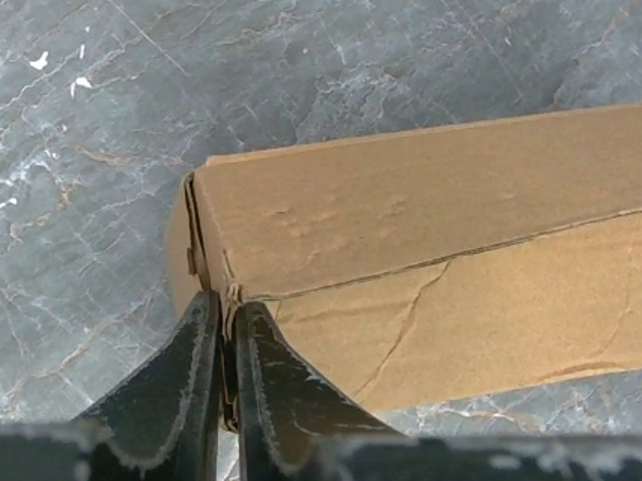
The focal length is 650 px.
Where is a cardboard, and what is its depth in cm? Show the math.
Location: (639, 272)
Endpoints: (507, 120), (542, 382)
Apparent size = sqrt((542 - 507)**2 + (382 - 120)**2) = 264 px
Actual size ~ 7.1 cm
Depth = focal length * actual size / apparent size = 650 * 7.1 / 264 = 17.5 cm
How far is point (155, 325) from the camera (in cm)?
32.7
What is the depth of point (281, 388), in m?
0.091
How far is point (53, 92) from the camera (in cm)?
34.1
